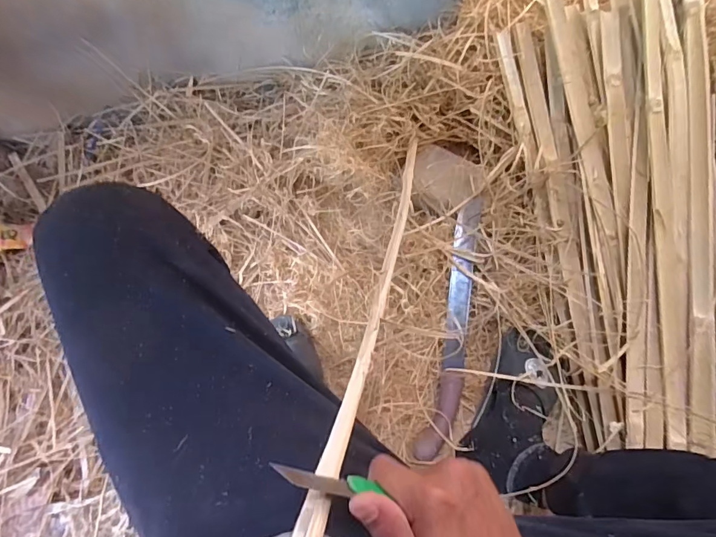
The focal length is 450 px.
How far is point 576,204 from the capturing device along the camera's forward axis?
72.2cm

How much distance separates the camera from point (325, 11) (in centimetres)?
79.3

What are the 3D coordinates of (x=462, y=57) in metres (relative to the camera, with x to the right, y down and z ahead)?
(0.188, -0.380, 0.816)

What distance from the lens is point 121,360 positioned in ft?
1.01

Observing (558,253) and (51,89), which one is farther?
(51,89)

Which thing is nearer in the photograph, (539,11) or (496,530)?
(496,530)

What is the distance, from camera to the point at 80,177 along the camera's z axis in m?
0.82

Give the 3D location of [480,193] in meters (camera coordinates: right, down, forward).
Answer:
(0.207, -0.127, 0.769)

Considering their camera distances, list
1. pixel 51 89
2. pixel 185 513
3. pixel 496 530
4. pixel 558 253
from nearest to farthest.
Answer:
pixel 496 530, pixel 185 513, pixel 558 253, pixel 51 89

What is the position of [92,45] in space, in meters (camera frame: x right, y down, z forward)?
(-0.445, -0.373, 0.761)

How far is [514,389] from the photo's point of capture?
2.017 feet

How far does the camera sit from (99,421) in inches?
12.43

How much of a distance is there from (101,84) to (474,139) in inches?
27.05

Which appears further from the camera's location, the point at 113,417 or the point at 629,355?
the point at 629,355

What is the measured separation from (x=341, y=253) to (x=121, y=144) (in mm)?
475

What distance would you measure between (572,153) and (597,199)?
93 millimetres

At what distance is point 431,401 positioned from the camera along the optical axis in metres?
0.69

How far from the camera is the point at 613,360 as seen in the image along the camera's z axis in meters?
0.62

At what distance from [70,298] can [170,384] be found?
3.59 inches

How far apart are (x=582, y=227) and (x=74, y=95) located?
36.11 inches

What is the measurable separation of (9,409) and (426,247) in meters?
0.70

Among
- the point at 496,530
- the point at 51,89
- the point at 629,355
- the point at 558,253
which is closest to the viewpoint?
the point at 496,530

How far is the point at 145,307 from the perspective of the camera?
1.032 feet
